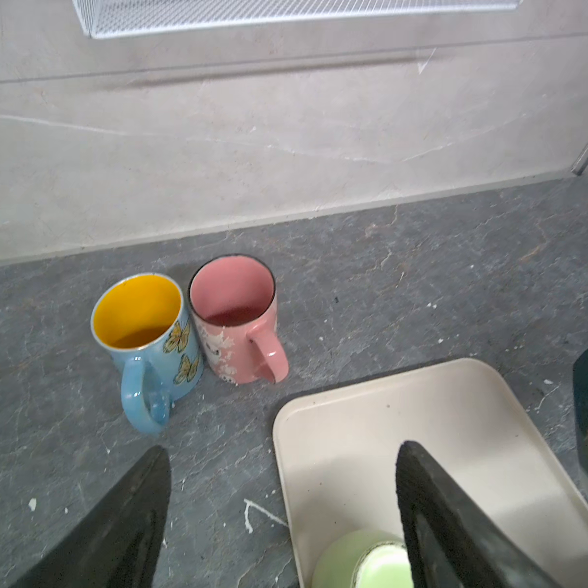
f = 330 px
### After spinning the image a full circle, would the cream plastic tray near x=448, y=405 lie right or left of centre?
right

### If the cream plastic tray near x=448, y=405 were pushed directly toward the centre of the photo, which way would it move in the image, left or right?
left

